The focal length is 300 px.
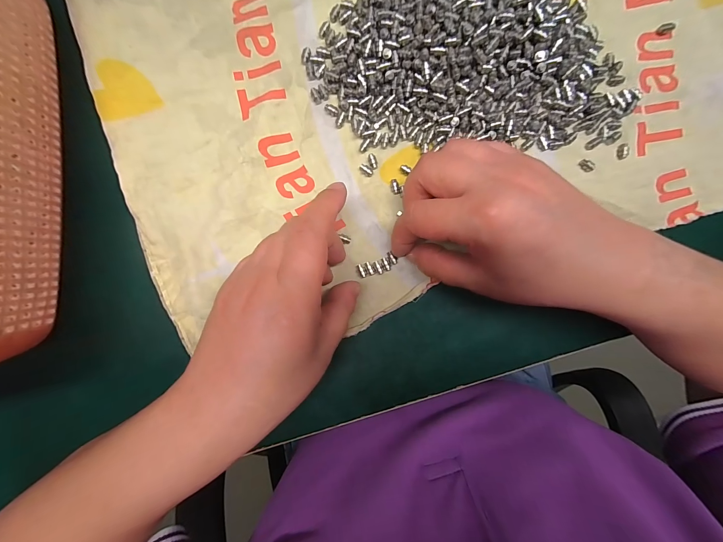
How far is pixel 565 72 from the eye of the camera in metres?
0.207

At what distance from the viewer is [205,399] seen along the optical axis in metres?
0.148

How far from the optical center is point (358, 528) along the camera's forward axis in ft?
0.571

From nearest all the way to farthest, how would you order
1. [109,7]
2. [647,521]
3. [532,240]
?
[532,240] → [647,521] → [109,7]

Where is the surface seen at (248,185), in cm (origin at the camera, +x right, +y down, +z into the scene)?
(-7.8, -5.9, 21.1)

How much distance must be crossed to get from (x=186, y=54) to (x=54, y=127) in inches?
3.81

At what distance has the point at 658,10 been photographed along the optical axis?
0.217m

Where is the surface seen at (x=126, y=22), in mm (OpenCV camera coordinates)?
(-160, -170, 208)

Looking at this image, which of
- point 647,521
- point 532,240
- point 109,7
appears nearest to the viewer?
point 532,240

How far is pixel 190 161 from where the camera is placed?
21.2 centimetres

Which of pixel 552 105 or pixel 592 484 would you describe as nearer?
pixel 592 484

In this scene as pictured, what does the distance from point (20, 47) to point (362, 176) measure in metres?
0.206

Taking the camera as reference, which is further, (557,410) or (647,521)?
(557,410)

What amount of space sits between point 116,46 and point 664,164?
0.394m

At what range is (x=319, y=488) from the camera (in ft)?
0.675

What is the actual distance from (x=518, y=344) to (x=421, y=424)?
93mm

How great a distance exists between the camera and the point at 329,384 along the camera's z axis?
0.227 metres

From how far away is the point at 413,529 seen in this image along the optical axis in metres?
0.175

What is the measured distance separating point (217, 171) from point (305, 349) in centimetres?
14.5

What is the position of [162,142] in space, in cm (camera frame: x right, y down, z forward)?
(-13.6, -8.8, 20.8)

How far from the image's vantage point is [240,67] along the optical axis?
0.704ft

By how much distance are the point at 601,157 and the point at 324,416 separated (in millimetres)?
276

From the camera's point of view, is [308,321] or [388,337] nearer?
[308,321]
